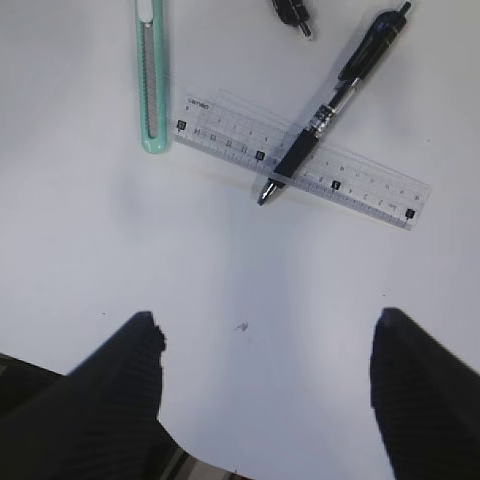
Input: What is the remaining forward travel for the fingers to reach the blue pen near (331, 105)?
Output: 0.197 m
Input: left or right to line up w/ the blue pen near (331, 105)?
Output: right
